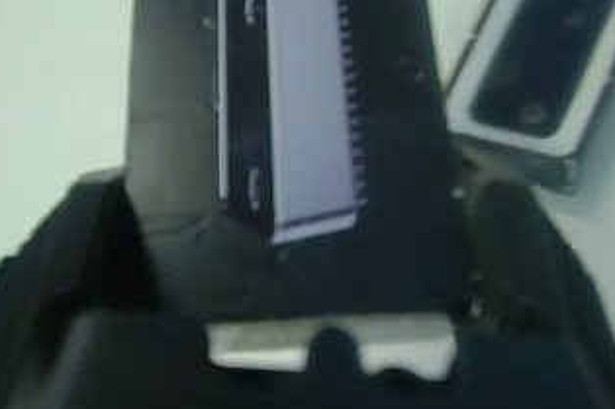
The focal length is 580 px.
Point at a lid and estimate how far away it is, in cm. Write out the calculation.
Position in the image: (284, 81)
Opposite edges: (130, 83), (432, 52)
Span in pixels = √((432 - 130)² + (83 - 52)²) = 304 px
Actual span ≈ 5.4 cm
Distance from the camera = focal length · actual span / span in pixels = 580 · 5.4 / 304 = 10.3 cm
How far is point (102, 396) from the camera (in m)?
0.05
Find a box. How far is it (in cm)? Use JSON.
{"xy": [565, 22], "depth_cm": 18.9}
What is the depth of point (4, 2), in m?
0.37
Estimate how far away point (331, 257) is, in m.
0.09
